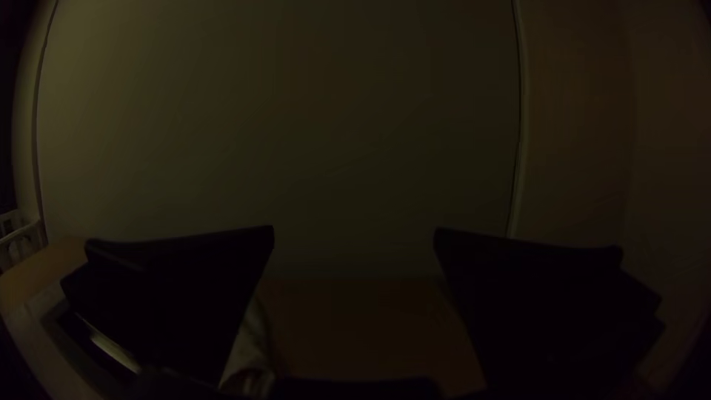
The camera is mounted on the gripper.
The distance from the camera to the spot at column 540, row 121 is 56 centimeters.
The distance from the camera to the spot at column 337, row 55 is 51 centimeters.
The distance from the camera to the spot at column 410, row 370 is 27 centimeters.
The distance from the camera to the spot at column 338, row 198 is 54 centimeters.
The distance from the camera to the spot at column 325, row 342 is 34 centimeters.
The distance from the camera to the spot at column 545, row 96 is 54 centimeters.
